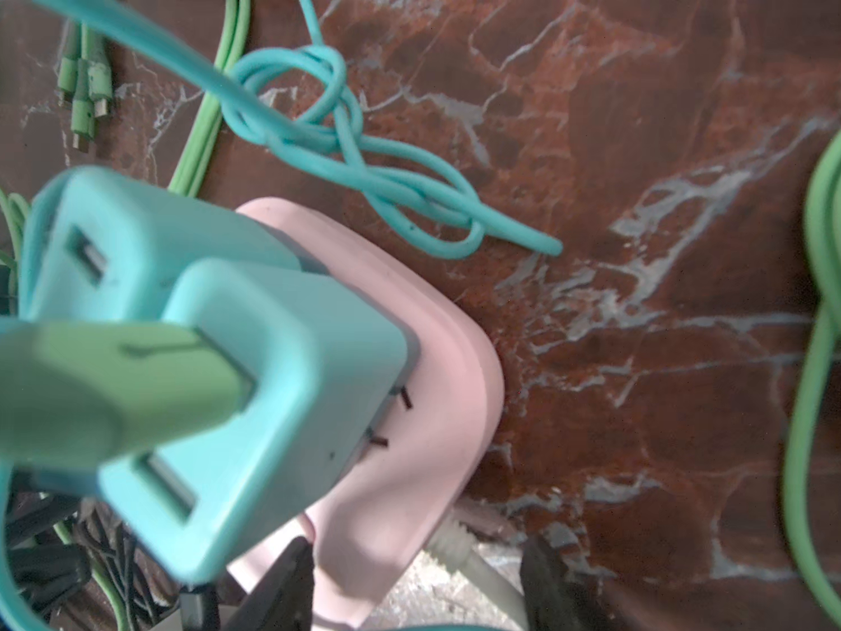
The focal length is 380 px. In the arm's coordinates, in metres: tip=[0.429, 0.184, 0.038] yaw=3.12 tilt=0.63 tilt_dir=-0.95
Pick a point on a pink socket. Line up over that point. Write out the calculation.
Pink socket: pixel (419, 409)
Going straight down, the gripper lands at: (408, 554)
Offset right in the image ≈ 0.005 m
Offset up in the image ≈ 0.034 m
Image right, in the arm's axes = (cos(yaw), sin(yaw)) = (cos(3.12), sin(3.12)) = (-1.000, 0.022)
Image up, in the arm's axes = (-sin(yaw), cos(yaw)) = (-0.022, -1.000)
Move = offset right × image right + offset up × image up = 0.005 × (-1.000, 0.022) + 0.034 × (-0.022, -1.000) = (-0.006, -0.034) m
Goal = tip + move = (0.429, 0.184) + (-0.006, -0.034) = (0.423, 0.150) m
Length of the move = √((-0.006)² + (-0.034)²) = 0.035 m
Lined up before moving (within 0.02 m)? 0.035 ≥ 0.02, so no
